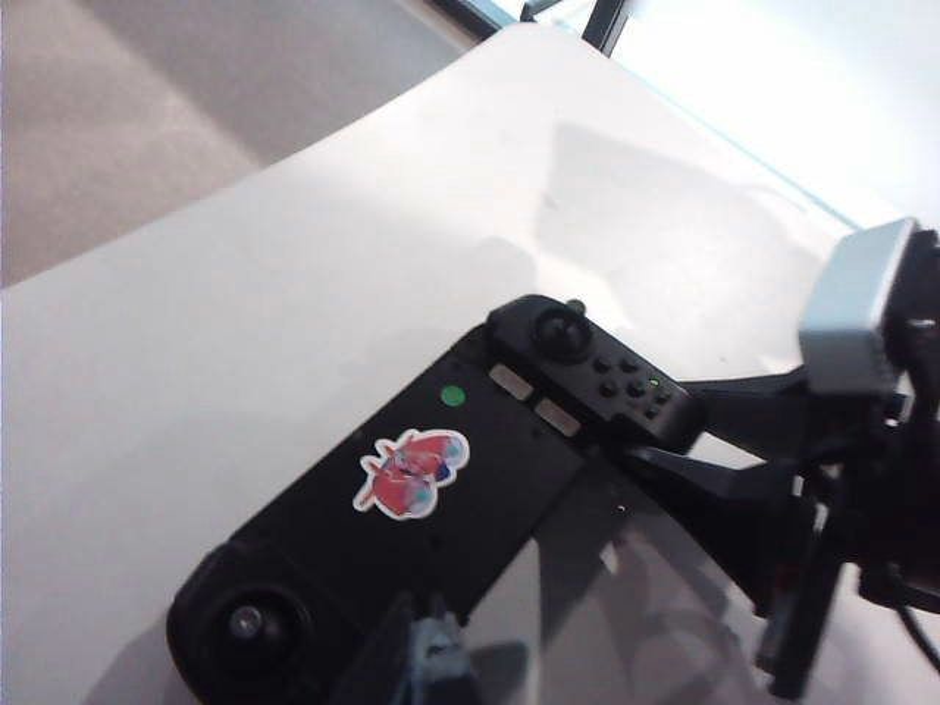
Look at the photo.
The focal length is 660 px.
**What's the remaining forward stroke to the red cartoon sticker? Reply in plain English.**
I'd say 144 millimetres.

**Align with the red cartoon sticker: left or right? Reply in plain English.**
I'm going with left.

